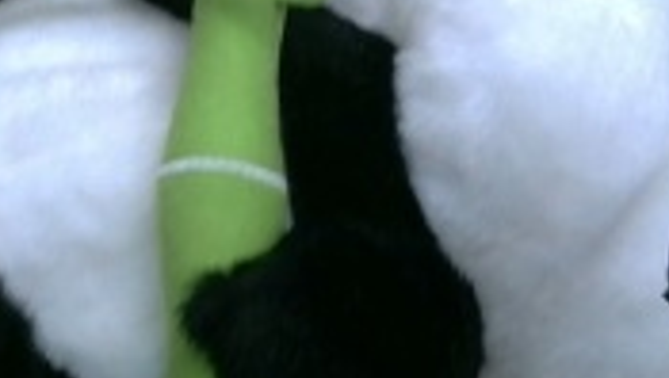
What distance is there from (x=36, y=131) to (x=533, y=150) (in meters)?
0.089

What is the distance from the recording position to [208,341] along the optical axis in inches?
5.10

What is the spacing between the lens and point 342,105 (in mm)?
153

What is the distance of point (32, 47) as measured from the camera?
152 millimetres

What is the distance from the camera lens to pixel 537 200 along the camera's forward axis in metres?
0.154

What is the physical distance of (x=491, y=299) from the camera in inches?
6.16

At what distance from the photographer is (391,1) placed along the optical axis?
16.0 centimetres

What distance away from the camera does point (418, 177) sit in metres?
0.152

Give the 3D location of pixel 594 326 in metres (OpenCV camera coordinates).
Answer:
(0.047, 0.025, 0.161)

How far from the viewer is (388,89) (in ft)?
0.504

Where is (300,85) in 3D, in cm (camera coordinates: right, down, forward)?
(-0.7, -1.9, 15.4)

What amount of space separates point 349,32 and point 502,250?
0.049 metres

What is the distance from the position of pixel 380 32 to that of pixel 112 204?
61mm

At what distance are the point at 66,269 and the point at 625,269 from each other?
0.100m

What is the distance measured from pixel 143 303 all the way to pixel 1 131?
41 millimetres

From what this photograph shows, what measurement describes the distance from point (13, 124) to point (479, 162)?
0.084 metres

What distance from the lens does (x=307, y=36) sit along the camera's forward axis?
0.515 ft

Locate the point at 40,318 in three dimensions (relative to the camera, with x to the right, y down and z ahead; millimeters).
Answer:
(-49, 22, 137)
